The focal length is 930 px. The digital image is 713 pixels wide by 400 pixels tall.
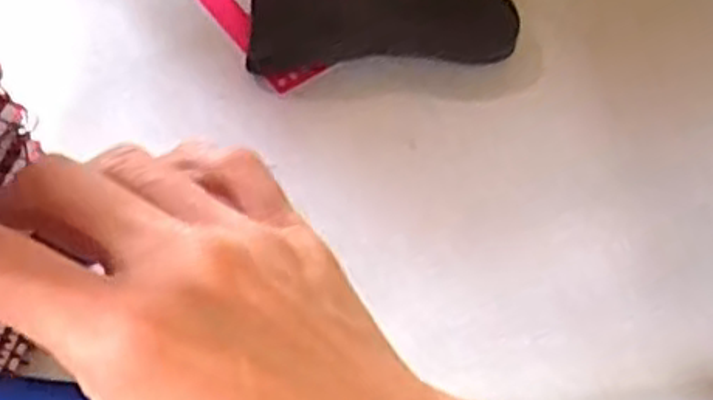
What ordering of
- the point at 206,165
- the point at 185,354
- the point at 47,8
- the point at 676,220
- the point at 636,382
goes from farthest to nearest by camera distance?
the point at 47,8 → the point at 676,220 → the point at 636,382 → the point at 206,165 → the point at 185,354

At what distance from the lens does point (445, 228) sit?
38.1 centimetres

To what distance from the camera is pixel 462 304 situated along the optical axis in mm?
364

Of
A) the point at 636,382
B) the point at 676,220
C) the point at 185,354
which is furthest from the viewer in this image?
the point at 676,220

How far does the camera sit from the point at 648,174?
1.308ft

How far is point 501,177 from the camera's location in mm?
396

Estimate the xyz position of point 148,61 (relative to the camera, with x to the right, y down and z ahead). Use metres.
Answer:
(-0.095, -0.064, 0.421)

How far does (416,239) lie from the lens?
378 mm

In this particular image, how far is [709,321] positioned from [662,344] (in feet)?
0.064

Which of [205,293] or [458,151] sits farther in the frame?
[458,151]

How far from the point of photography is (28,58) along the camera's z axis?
0.412 meters

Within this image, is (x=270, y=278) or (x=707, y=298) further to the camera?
(x=707, y=298)

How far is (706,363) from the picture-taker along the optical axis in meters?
0.349

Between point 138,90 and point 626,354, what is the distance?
23.0cm

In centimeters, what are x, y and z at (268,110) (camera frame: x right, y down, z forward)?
(-3.9, -3.9, 40.8)

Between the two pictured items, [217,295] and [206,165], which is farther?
[206,165]

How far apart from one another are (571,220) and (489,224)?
0.032 meters

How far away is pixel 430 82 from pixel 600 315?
125mm

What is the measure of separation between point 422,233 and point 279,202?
15.5cm

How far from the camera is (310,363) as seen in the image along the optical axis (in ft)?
0.634

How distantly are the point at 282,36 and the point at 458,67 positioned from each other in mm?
79

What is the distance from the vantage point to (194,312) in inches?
7.16

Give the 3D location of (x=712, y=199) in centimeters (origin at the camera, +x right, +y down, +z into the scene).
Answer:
(14.2, 0.0, 39.5)
